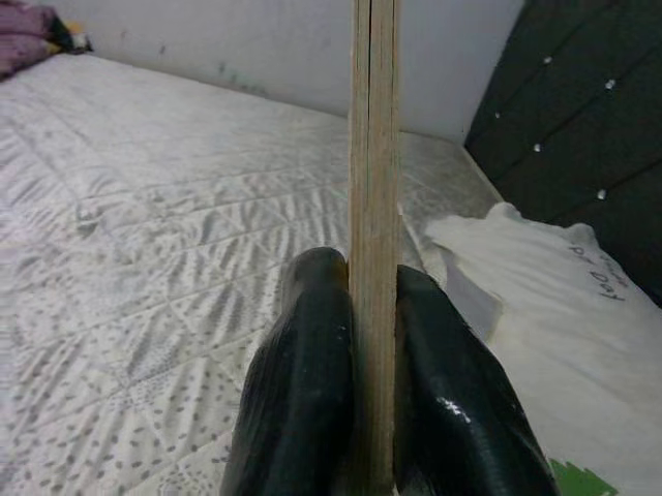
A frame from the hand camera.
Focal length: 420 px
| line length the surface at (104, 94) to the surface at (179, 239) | 64 cm |
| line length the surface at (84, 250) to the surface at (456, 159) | 105 cm |
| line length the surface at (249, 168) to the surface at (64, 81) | 58 cm |
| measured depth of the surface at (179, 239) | 65 cm |
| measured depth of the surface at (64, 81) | 106 cm |
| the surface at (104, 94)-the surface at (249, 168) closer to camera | the surface at (249, 168) |
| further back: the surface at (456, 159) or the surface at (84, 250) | the surface at (456, 159) |
